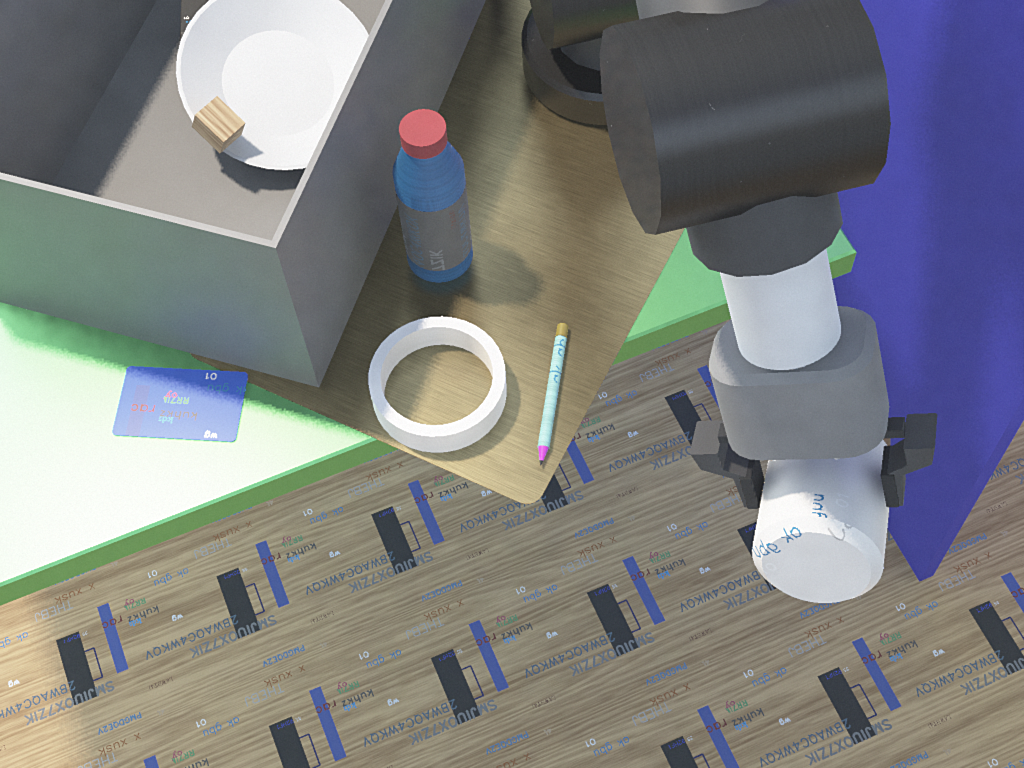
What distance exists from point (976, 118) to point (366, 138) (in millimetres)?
631

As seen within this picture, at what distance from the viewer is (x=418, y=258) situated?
1.030 meters

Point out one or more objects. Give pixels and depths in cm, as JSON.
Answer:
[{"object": "block", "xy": [218, 124], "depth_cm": 105.1}, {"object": "card", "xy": [180, 404], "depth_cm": 100.9}]

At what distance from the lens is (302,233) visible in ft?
2.959

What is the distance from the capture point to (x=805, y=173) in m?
0.648

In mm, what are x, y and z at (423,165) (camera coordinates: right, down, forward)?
(-57, -141, 946)

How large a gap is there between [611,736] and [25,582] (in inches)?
38.58

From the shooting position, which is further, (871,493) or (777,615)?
(777,615)

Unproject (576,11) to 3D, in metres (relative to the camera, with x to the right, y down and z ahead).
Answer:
(0.045, -0.258, 1.018)

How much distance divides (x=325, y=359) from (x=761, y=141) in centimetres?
45.5

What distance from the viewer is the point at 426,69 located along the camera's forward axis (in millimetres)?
1069

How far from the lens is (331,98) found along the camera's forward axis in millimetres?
1113

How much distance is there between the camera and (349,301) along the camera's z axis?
103.0 centimetres

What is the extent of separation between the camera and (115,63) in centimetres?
114.9

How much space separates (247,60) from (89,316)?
0.759 feet

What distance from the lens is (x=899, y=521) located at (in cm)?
185.5

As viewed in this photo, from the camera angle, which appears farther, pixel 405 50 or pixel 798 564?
pixel 405 50

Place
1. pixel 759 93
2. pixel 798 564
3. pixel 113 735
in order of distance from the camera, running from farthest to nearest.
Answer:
pixel 113 735 > pixel 798 564 > pixel 759 93
